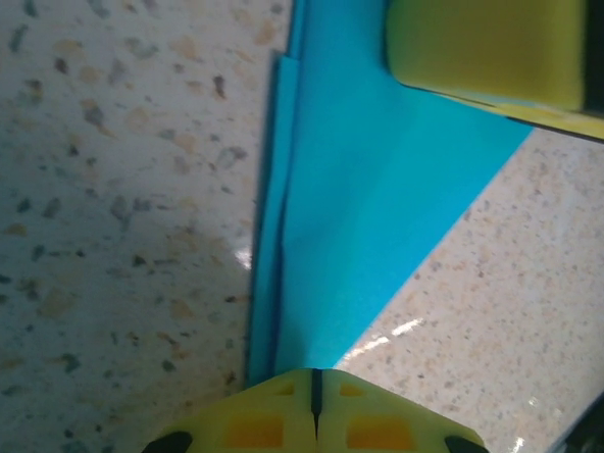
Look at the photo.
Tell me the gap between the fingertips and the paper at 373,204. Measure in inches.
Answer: The gap between the jaw tips and the paper at 373,204 is about 1.8 in.
